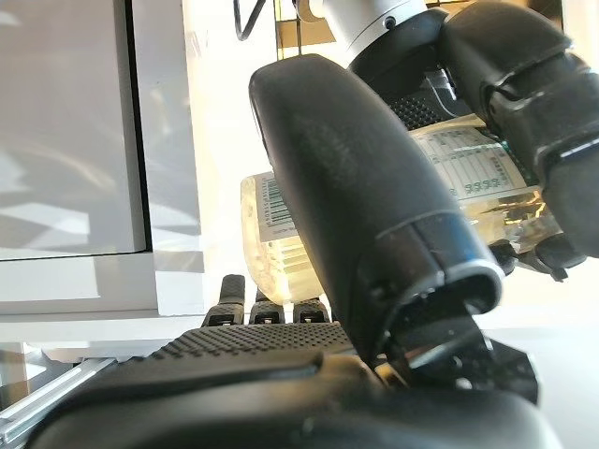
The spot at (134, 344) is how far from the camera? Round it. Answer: From where the picture was taken, the spot at (134, 344) is about 9 inches away.
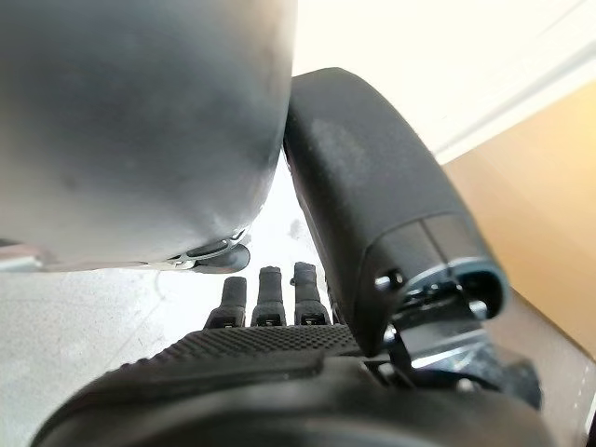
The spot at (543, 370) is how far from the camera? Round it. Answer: From where the picture was taken, the spot at (543, 370) is about 30 inches away.
